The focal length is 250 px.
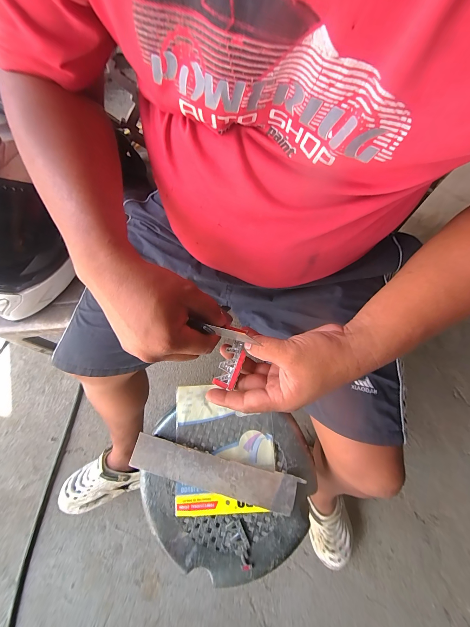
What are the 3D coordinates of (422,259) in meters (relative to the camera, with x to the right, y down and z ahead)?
(0.210, -0.061, 0.283)

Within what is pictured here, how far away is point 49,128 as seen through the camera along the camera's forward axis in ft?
0.814

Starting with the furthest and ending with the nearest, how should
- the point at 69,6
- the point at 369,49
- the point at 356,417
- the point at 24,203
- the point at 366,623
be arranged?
the point at 366,623 → the point at 24,203 → the point at 356,417 → the point at 69,6 → the point at 369,49

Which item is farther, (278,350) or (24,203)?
(24,203)

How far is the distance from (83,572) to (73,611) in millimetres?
91

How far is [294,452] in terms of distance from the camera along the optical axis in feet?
1.540

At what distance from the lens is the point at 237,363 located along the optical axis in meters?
0.301

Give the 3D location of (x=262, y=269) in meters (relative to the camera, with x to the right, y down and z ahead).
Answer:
(0.035, -0.057, 0.327)

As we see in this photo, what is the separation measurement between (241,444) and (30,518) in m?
0.832

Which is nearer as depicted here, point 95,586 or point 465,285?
point 465,285

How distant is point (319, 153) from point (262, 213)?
0.232 ft

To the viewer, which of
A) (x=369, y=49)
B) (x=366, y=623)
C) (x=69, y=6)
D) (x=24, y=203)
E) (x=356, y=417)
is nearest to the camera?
(x=369, y=49)

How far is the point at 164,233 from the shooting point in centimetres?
42.3

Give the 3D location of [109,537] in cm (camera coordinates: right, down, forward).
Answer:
(-39.2, 70.0, 78.9)

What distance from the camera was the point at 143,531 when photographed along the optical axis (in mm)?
798

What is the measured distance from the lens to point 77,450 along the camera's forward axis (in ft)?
2.794

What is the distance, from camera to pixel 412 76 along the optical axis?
14.8 centimetres

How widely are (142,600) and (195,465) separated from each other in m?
0.691

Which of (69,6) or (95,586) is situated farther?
(95,586)

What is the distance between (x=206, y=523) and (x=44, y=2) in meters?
0.663

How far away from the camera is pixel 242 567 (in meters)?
0.421

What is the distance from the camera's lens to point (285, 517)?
442 millimetres

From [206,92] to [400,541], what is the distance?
120.1 cm
